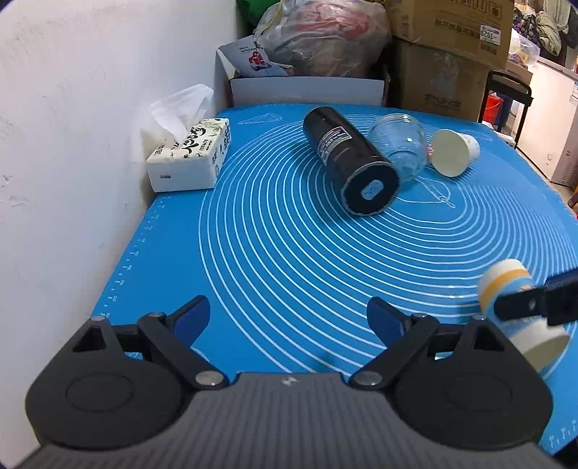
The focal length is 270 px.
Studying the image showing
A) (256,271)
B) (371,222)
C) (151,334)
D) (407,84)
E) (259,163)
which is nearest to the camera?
(151,334)

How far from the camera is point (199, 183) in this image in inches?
12.72

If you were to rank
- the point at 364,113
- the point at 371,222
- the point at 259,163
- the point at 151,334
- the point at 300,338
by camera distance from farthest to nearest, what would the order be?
1. the point at 364,113
2. the point at 259,163
3. the point at 371,222
4. the point at 300,338
5. the point at 151,334

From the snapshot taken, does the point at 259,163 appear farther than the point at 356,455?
Yes

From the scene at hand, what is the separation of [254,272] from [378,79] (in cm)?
58.4

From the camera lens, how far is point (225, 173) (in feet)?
1.177

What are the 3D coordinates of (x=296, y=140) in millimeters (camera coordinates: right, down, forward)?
(9, -157, 427)

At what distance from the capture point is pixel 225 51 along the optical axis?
50.6cm

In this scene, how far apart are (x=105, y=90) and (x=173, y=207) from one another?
0.169 m

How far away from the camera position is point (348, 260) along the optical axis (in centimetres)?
24.3

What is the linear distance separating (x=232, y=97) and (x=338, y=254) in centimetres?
58.4

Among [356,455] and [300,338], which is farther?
[300,338]

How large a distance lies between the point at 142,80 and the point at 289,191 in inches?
9.86

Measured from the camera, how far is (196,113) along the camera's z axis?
33.5 centimetres

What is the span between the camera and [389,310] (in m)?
0.117

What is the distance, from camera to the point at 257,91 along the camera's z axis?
1.893ft

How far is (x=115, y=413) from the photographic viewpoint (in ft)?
0.129

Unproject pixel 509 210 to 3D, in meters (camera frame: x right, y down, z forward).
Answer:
(0.308, -0.035, 0.288)

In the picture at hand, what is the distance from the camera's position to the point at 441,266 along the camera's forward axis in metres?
0.231

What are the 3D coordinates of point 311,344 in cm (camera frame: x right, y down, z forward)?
(1.5, 8.0, 18.6)

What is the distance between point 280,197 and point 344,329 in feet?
0.578

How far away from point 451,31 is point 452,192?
411 millimetres

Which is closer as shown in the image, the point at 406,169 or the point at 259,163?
the point at 406,169
